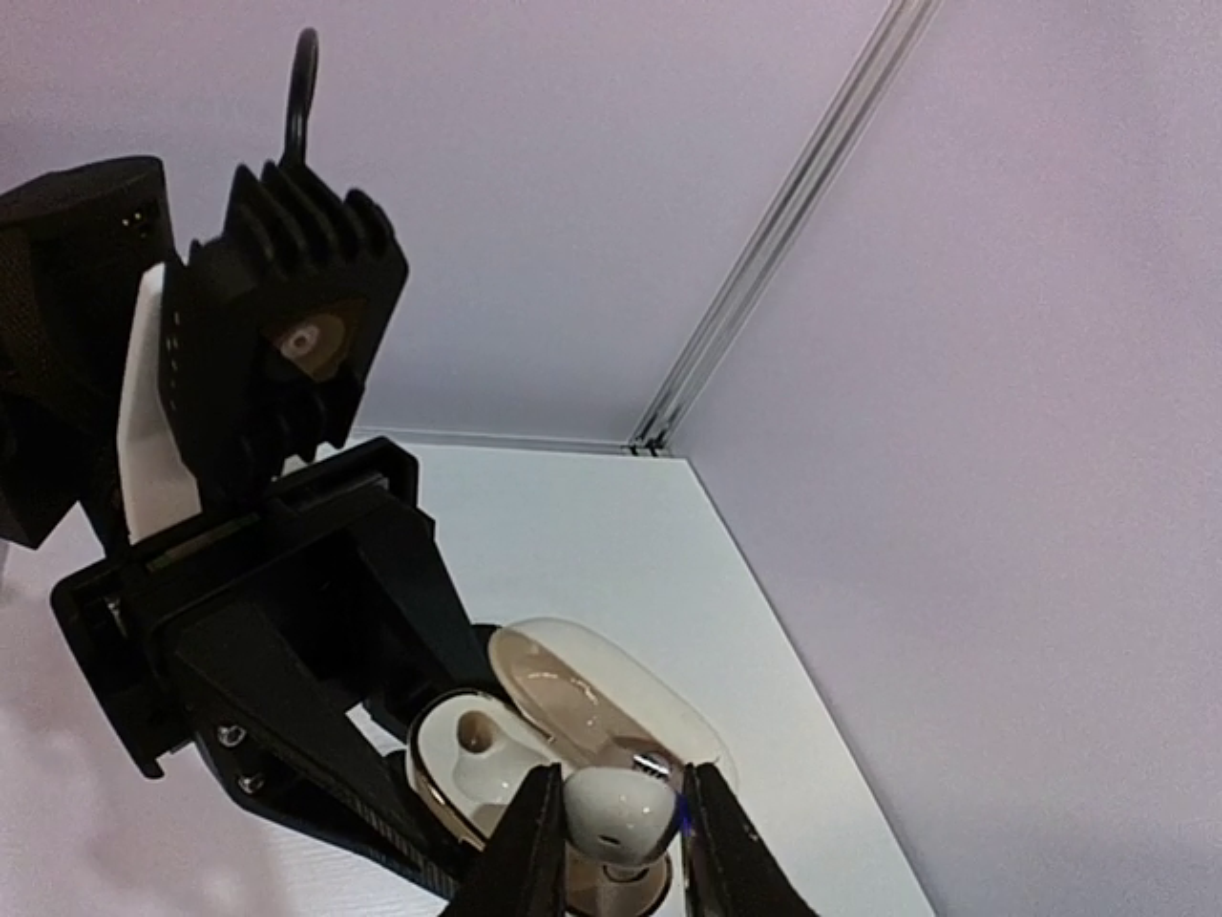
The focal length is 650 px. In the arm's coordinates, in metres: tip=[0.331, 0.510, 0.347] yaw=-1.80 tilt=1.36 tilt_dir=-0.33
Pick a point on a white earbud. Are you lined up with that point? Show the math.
White earbud: pixel (621, 812)
Where the gripper would land if lowered vertically: (621, 792)
Gap right in the picture ≈ -0.004 m
Gap up in the picture ≈ -0.007 m
Picture right, in the arm's axes = (cos(yaw), sin(yaw)) = (cos(-1.80), sin(-1.80)) = (-0.227, -0.974)
Picture up, in the arm's axes = (-sin(yaw), cos(yaw)) = (0.974, -0.227)
Move = gap right × picture right + gap up × picture up = -0.004 × (-0.227, -0.974) + (-0.007) × (0.974, -0.227) = (-0.006, 0.005) m
Target = tip + move = (0.331, 0.510) + (-0.006, 0.005) = (0.325, 0.515) m
Length of the move = √((-0.006)² + 0.005²) = 0.008 m
Lined up (within 0.02 m)? 0.008 < 0.02, so yes
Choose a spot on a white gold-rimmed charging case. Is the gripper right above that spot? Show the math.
White gold-rimmed charging case: pixel (592, 705)
Where the gripper would land if lowered vertically: (621, 792)
Gap right in the picture ≈ -0.005 m
Gap up in the picture ≈ 0.015 m
Picture right, in the arm's axes = (cos(yaw), sin(yaw)) = (cos(-1.80), sin(-1.80)) = (-0.227, -0.974)
Picture up, in the arm's axes = (-sin(yaw), cos(yaw)) = (0.974, -0.227)
Move = gap right × picture right + gap up × picture up = -0.005 × (-0.227, -0.974) + 0.015 × (0.974, -0.227) = (0.016, 0.001) m
Target = tip + move = (0.331, 0.510) + (0.016, 0.001) = (0.347, 0.511) m
Length of the move = √(0.016² + 0.001²) = 0.016 m
Lined up (within 0.02 m)? 0.016 < 0.02, so yes
